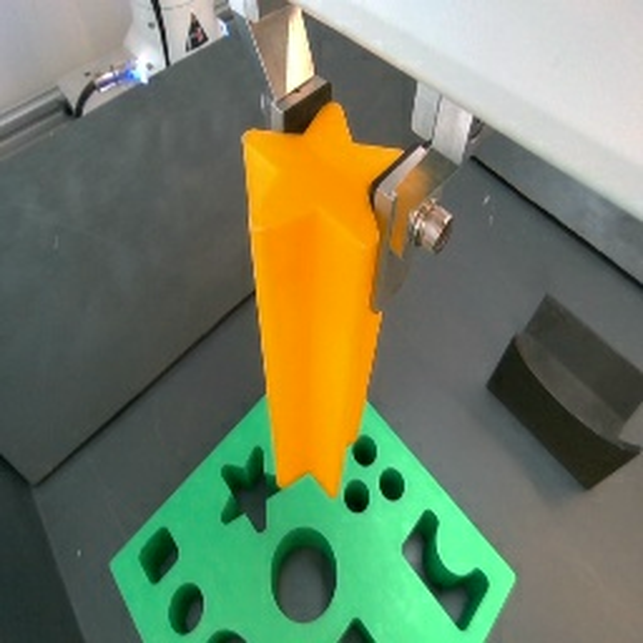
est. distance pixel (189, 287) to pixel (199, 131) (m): 0.129
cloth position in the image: cloth not visible
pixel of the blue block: blue block not found
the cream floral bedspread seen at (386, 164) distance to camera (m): not visible
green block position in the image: (156, 558)
